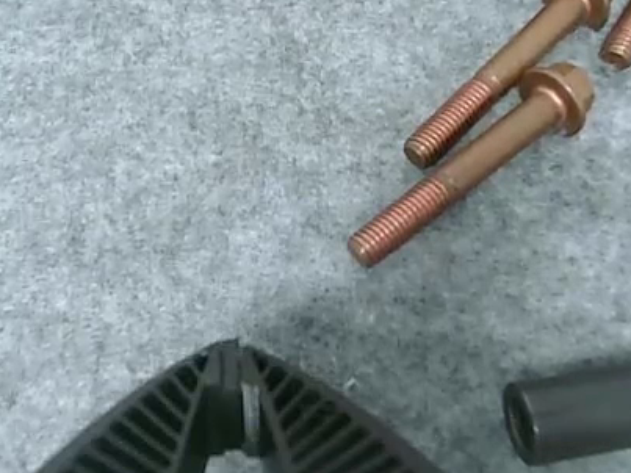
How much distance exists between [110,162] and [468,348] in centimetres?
10.6

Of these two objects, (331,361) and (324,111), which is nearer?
(331,361)

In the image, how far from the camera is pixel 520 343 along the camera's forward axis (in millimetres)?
171

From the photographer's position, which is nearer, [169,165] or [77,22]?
[169,165]

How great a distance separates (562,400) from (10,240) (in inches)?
5.48

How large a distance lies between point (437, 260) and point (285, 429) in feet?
0.271

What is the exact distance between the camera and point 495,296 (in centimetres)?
17.6

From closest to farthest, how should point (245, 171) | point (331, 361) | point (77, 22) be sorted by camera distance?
point (331, 361), point (245, 171), point (77, 22)

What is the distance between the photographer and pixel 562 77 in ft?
0.598

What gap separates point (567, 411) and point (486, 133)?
0.072 meters

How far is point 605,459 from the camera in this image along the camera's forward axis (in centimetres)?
16.1

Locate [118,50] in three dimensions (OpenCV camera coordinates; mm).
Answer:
(-58, -55, 208)

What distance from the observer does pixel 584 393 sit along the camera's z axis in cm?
15.1

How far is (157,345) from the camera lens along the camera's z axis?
0.561 feet

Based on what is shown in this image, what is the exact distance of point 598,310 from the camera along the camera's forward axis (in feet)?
0.573

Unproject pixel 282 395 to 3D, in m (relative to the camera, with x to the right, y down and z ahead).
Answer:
(-0.005, 0.026, 0.117)

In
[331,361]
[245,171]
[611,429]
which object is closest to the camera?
[611,429]

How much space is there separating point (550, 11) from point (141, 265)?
13.0cm

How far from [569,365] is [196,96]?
12.1 cm

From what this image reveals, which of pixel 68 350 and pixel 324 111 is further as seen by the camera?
pixel 324 111

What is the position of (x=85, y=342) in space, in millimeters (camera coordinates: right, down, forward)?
(-57, 26, 171)

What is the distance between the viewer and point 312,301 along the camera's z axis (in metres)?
0.176

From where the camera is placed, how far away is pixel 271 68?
0.205m
